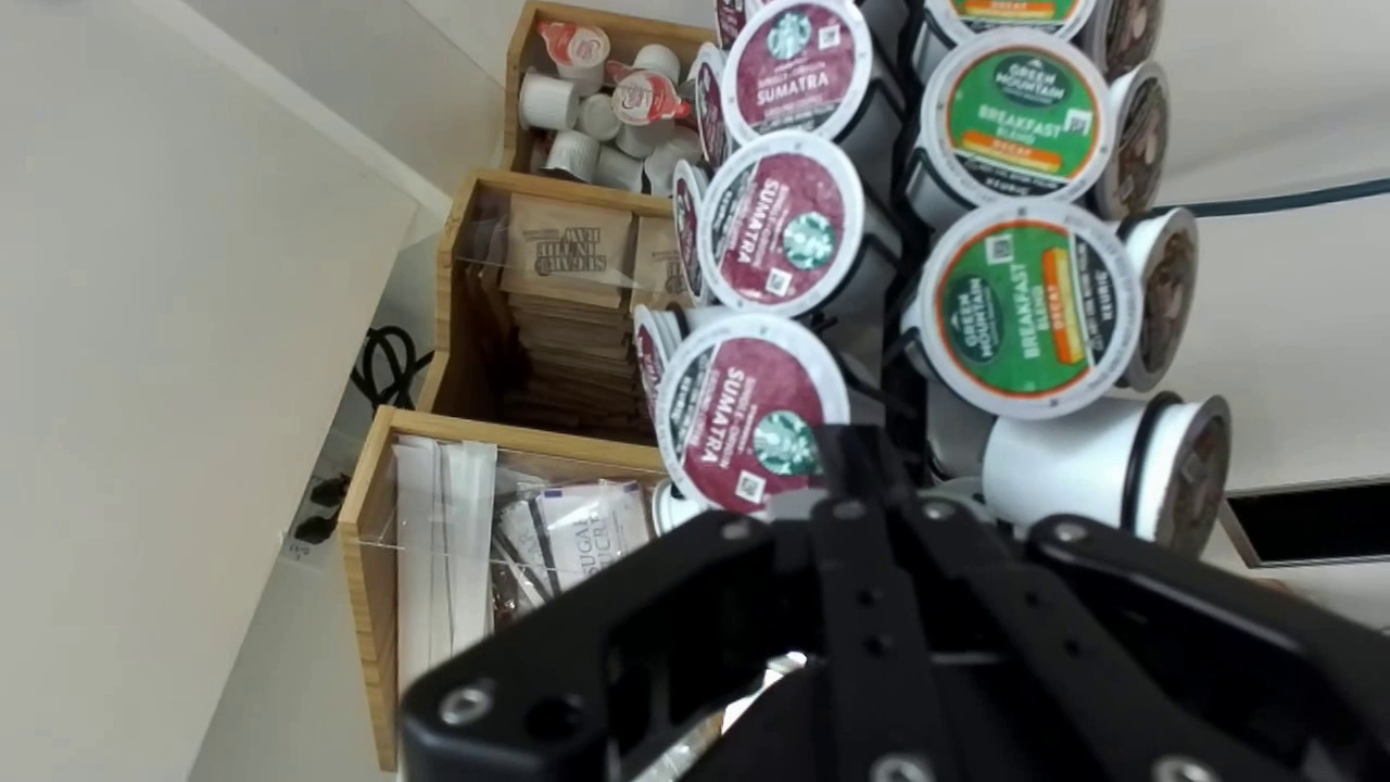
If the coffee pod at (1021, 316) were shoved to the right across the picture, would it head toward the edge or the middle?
the edge
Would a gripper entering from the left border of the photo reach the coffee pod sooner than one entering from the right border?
no
